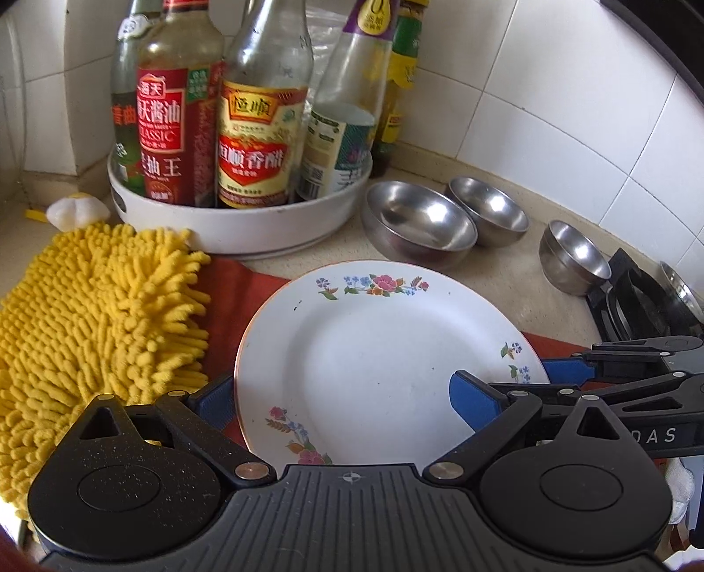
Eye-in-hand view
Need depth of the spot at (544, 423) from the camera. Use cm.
roughly 8 cm

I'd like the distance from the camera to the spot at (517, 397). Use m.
roughly 0.10 m

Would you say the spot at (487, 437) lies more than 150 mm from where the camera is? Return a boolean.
false

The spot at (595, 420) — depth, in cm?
roughly 8 cm

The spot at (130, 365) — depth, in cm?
roughly 16 cm

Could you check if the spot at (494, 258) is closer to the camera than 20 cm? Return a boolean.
false

